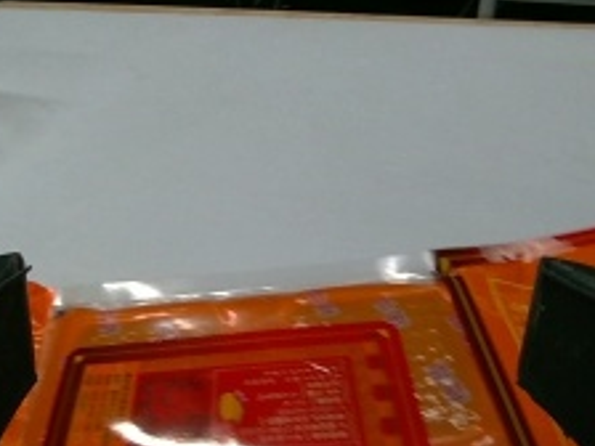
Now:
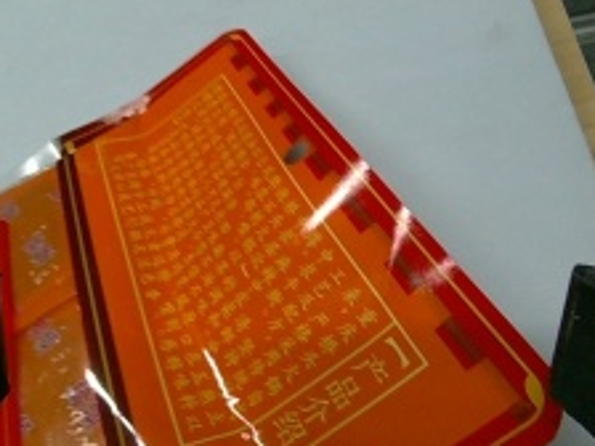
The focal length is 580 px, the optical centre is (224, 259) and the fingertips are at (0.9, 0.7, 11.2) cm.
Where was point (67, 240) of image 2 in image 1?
[487, 390]
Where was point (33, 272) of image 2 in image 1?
[445, 408]
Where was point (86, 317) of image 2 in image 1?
out of view
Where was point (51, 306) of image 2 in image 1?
out of view
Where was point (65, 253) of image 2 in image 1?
[487, 405]
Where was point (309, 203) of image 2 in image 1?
out of view
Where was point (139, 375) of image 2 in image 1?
out of view
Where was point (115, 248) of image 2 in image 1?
[547, 427]
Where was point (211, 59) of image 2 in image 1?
out of view
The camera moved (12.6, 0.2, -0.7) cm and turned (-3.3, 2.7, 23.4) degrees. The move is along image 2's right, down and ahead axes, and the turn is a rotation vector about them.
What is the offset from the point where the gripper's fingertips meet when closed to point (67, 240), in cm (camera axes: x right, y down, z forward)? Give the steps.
In image 1: (487, 390)
Lens distortion: small
Without the rotation = (487, 390) rotated by (3.3, -2.7, -23.4) degrees = (477, 248)
Disparity in x = 477 − 67 = 410 px
Pixels from centre = 477 − 224 = 253 px
Depth = (focal length × move right − pixels from centre × move ahead) ÷ disparity = (580 × 12.6 − 253 × (-0.7)) ÷ 410 = (7308 − (-177.1)) ÷ 410 = 7485.1 ÷ 410 = 18.3 cm
Right of the camera = (x − centre x) × depth ÷ focal length = (67 − 224) × 18.3 ÷ 580 = -5.0 cm
Down from the camera = (y − centre y) × depth ÷ focal length = (240 − 259) × 18.3 ÷ 580 = -0.6 cm
Offset = (right, down, depth) − fingertips = (-5.0, -0.6, 18.3) − (0.9, 0.7, 11.2) = (-5.9, -1.3, 7.1) cm
Between the fingers? no
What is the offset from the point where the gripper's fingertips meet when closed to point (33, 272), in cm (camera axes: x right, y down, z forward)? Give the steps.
In image 1: (445, 408)
Lens distortion: small
Without the rotation = (445, 408) rotated by (3.3, -2.7, -23.4) degrees = (446, 280)
Disparity in x = 446 − 33 = 413 px
Pixels from centre = 446 − 224 = 222 px
Depth = (focal length × move right − pixels from centre × move ahead) ÷ disparity = (580 × 12.6 − 222 × (-0.7)) ÷ 413 = (7308 − (-155.4)) ÷ 413 = 7463.4 ÷ 413 = 18.1 cm
Right of the camera = (x − centre x) × depth ÷ focal length = (33 − 224) × 18.1 ÷ 580 = -6.0 cm
Down from the camera = (y − centre y) × depth ÷ focal length = (272 − 259) × 18.1 ÷ 580 = 0.4 cm
Offset = (right, down, depth) − fingertips = (-6.0, 0.4, 18.1) − (0.9, 0.7, 11.2) = (-6.9, -0.3, 6.9) cm
Between the fingers? no
